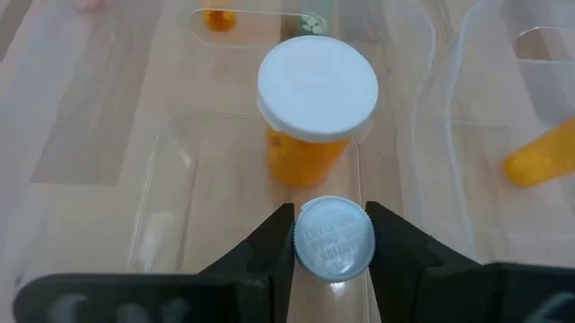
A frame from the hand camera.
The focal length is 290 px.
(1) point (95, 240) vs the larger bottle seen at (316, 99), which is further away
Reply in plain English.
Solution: Looking at point (95, 240) and the larger bottle seen at (316, 99), the one further back is point (95, 240).
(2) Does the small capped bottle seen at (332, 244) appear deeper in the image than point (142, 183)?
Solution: no
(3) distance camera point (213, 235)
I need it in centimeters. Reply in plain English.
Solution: The camera sees point (213, 235) at a depth of 15.2cm.
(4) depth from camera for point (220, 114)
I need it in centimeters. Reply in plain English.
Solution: Seen from the camera, point (220, 114) lies at a depth of 18.0cm.
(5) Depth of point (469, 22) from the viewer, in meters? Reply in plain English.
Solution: From where the picture was taken, point (469, 22) is about 0.225m away.
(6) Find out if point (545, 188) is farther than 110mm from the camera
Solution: yes
